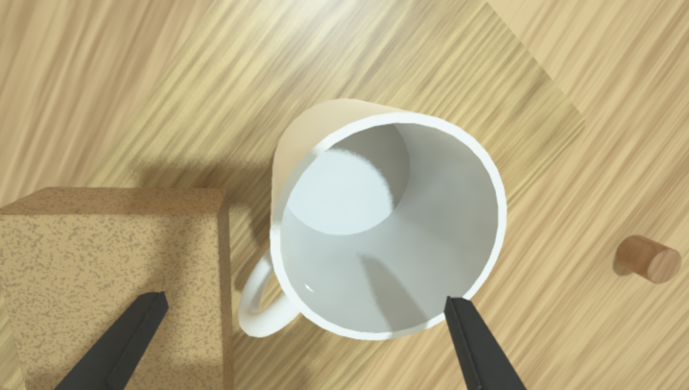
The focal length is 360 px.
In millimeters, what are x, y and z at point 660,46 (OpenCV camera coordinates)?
(194, -91, 219)

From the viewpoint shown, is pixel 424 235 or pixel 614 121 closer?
pixel 424 235

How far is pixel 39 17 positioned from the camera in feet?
0.522

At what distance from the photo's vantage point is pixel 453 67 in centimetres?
20.0

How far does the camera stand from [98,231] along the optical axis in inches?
5.93

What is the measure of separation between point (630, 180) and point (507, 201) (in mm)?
93

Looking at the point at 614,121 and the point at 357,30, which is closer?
the point at 357,30

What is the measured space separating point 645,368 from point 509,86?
28.4 centimetres

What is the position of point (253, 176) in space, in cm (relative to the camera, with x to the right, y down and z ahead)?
(-5.0, -1.0, 19.7)

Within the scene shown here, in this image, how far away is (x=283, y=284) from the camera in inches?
4.62

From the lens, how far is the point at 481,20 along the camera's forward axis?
195 mm

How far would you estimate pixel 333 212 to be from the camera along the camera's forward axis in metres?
0.208

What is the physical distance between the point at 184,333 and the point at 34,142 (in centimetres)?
11.9

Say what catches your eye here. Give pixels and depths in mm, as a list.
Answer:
- cylinder (649, 258): 240 mm
- box (97, 274): 156 mm
- mug (375, 222): 215 mm

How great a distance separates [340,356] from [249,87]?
0.183 meters

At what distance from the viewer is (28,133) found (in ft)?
0.564

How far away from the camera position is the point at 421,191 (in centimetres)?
19.1
